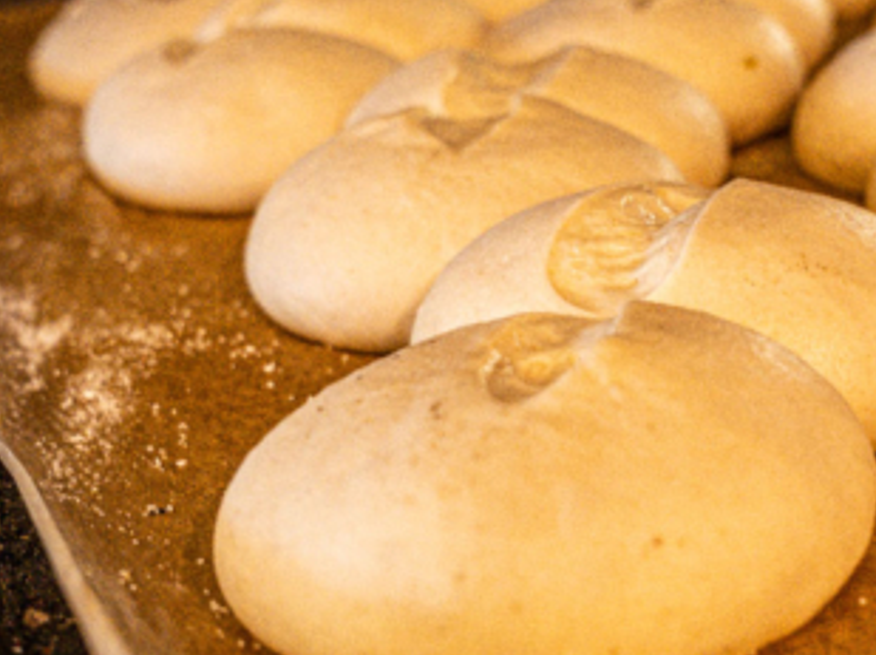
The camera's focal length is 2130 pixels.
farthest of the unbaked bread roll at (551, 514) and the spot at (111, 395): spot at (111, 395)
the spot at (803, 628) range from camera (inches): 13.6
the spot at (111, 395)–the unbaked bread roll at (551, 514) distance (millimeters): 126
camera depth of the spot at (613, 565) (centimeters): 32.8
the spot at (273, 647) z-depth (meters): 0.344
